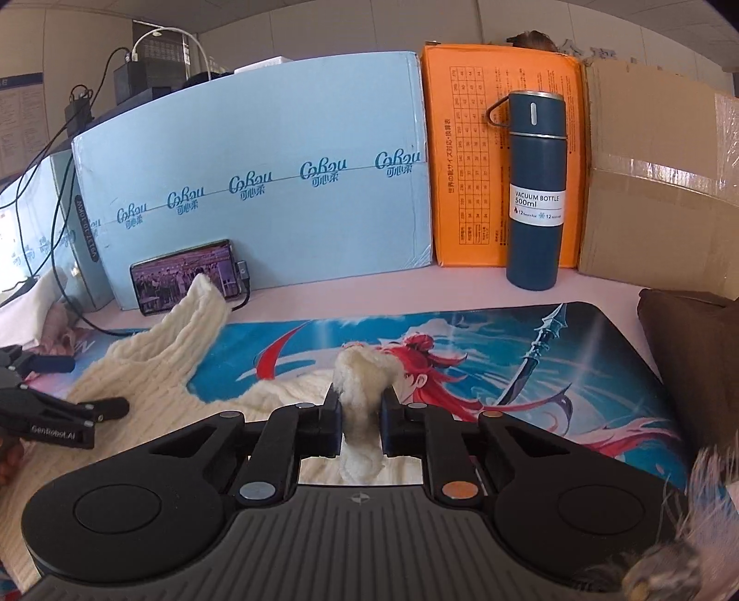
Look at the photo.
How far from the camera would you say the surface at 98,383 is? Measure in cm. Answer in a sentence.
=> The distance from the camera to the surface at 98,383 is 22.8 cm.
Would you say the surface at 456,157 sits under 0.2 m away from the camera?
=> No
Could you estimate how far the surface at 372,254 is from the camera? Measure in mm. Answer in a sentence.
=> The depth of the surface at 372,254 is 442 mm.
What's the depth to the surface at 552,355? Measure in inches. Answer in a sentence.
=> The surface at 552,355 sits 10.7 in from the camera.
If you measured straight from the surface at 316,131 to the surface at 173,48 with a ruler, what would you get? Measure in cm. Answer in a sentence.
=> The distance from the surface at 316,131 to the surface at 173,48 is 429.7 cm.
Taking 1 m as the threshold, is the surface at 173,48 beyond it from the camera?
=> Yes
